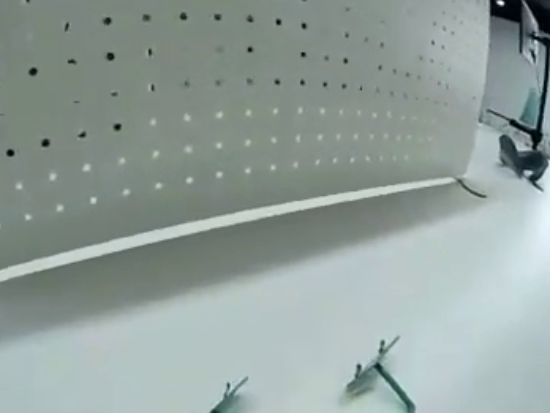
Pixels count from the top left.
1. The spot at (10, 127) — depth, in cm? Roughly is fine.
16
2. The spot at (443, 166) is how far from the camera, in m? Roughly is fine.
0.48
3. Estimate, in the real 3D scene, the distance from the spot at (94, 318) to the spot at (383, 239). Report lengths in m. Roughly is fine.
0.26
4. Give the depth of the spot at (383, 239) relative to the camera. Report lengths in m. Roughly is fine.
0.31
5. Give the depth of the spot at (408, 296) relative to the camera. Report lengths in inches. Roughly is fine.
9
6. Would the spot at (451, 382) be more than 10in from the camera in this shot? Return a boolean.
False
